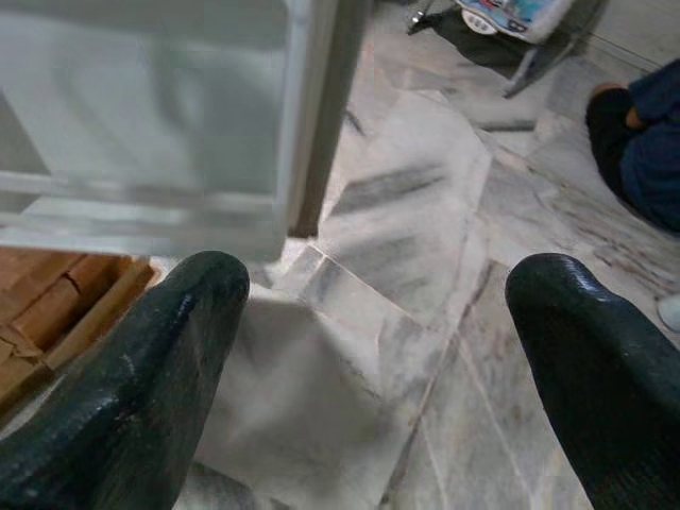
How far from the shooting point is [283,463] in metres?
0.710

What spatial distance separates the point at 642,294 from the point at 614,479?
122.3cm

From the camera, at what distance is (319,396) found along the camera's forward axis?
77.9 centimetres

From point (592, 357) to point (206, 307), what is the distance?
2.68 inches

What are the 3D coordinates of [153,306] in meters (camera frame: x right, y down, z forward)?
(-0.030, 0.009, 0.069)

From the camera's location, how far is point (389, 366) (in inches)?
32.85

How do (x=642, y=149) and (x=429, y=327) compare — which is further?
(x=642, y=149)

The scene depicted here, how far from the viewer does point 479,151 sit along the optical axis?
1210 millimetres

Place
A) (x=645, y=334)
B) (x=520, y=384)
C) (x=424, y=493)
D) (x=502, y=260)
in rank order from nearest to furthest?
(x=645, y=334) → (x=424, y=493) → (x=520, y=384) → (x=502, y=260)

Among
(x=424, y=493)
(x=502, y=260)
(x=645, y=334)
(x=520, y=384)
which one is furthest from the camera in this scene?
(x=502, y=260)

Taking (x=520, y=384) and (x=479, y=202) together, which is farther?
(x=479, y=202)

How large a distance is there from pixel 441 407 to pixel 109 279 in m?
0.642

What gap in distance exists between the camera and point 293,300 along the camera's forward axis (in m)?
0.860

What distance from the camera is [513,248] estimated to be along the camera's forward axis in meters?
1.053

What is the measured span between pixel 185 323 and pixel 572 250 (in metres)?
1.192

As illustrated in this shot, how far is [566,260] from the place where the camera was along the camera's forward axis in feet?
0.295

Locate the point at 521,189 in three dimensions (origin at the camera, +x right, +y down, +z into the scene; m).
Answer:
(0.491, -0.167, 1.168)

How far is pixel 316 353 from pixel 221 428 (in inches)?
8.24

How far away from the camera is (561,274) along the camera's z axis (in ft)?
0.282

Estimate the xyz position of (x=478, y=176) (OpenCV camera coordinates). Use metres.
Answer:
(0.371, -0.199, 1.155)

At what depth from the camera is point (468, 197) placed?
3.636ft

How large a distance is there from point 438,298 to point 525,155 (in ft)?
1.935

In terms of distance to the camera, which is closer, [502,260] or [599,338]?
[599,338]
